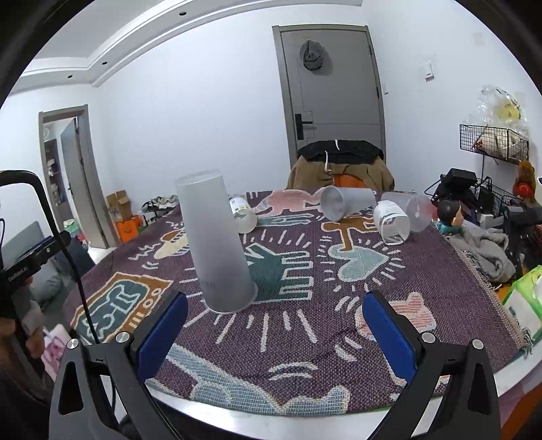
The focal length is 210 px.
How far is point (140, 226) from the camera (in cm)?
224.9
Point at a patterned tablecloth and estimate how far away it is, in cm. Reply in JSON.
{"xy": [305, 325], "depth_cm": 23.7}
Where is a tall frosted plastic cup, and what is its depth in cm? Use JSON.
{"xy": [217, 244], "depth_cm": 24.0}
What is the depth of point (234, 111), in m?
1.635
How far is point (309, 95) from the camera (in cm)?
148.5
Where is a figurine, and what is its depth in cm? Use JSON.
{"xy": [449, 215], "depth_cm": 32.3}
